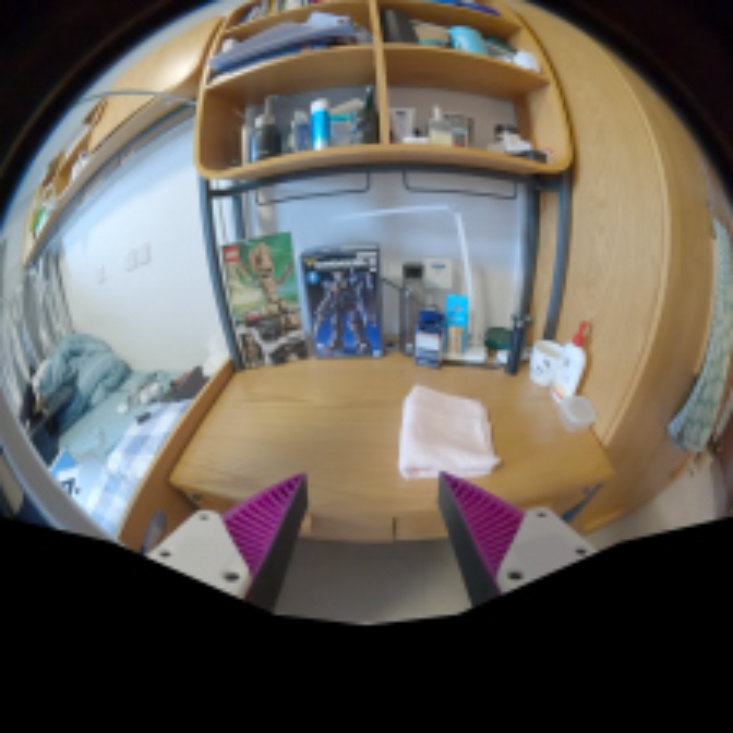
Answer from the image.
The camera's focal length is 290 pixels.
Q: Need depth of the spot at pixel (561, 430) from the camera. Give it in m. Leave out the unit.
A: 0.508
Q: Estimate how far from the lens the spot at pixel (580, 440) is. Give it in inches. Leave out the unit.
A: 18.6
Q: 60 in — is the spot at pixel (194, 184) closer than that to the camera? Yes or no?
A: Yes.
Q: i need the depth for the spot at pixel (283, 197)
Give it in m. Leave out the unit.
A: 0.732
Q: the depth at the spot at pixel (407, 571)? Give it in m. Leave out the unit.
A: 0.915
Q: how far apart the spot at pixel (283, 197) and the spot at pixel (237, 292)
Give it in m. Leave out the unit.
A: 0.327
